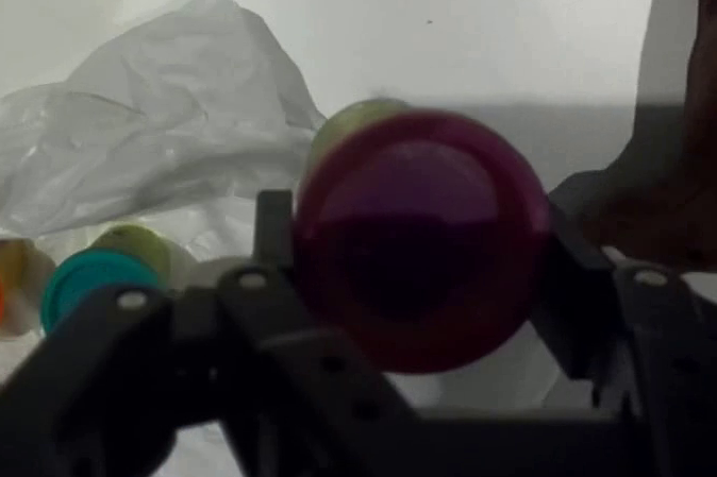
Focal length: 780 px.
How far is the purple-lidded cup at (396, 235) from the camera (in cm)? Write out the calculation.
Real size ≈ 4.8 cm
Endpoints: (296, 211), (540, 271)
Size in pixels = √((540 - 296)² + (271 - 211)²) = 251 px
Depth = focal length · real size / size in pixels = 780 · 4.8 / 251 = 14.9 cm
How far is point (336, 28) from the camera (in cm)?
33.5
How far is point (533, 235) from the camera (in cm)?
14.9
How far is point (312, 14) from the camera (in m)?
0.334
